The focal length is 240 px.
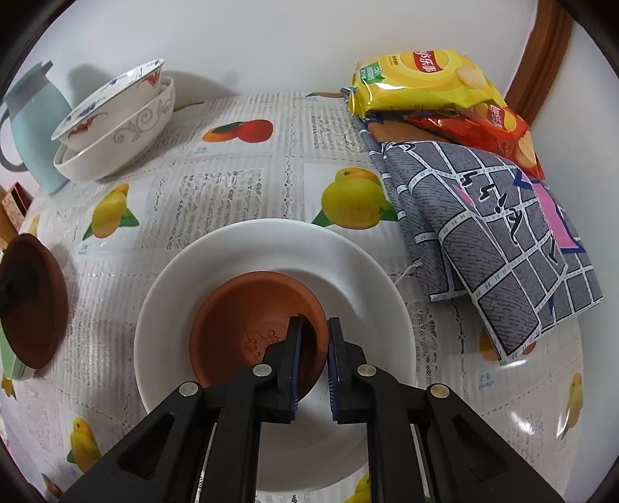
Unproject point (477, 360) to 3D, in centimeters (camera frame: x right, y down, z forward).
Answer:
(12.2, 7.2, 13.7)

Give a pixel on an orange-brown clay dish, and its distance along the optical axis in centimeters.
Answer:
[248, 321], 11.4 centimeters

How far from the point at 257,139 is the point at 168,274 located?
19.1 centimetres

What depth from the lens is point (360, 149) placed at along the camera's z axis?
229 mm

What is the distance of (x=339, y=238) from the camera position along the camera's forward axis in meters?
0.107

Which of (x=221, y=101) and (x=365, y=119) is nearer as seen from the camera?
(x=365, y=119)

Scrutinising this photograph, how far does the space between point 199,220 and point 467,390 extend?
24.6 centimetres

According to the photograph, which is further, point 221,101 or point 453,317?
point 221,101

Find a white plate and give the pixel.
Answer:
(364, 271)

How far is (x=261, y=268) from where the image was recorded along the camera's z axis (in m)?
0.121

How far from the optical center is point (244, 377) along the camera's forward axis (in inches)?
2.75

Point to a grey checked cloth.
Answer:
(491,232)

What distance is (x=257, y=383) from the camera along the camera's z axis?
0.224ft

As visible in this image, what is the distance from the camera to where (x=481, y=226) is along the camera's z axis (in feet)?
0.401

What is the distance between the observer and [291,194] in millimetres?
193

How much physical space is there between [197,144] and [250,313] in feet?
0.715

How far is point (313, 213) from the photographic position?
0.186 m

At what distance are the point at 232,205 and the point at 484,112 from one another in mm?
321

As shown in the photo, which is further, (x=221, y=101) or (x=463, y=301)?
(x=221, y=101)

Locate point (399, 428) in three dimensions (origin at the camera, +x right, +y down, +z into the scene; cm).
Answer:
(2.3, 4.4, 4.9)
